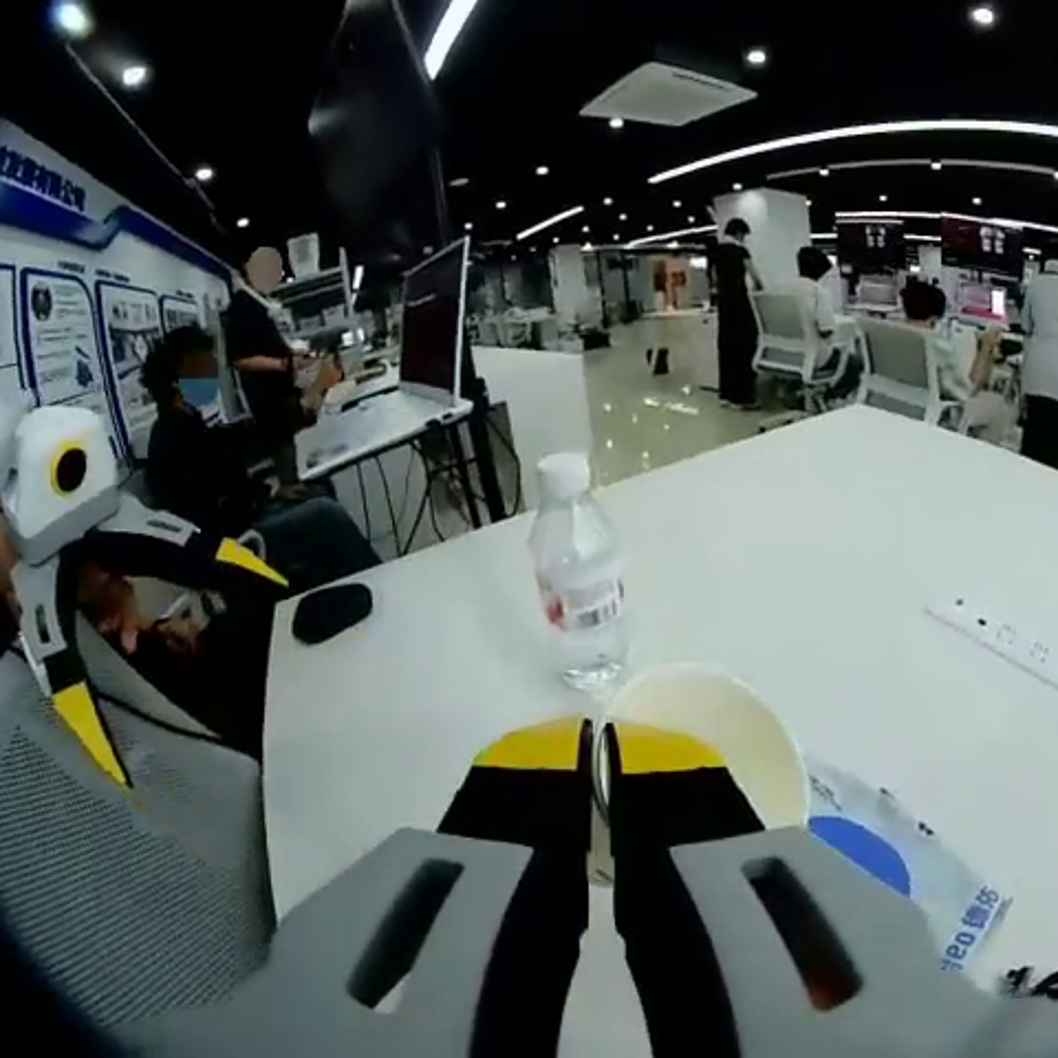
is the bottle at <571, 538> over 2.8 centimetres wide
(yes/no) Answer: yes
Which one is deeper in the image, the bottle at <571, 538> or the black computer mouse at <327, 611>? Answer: the black computer mouse
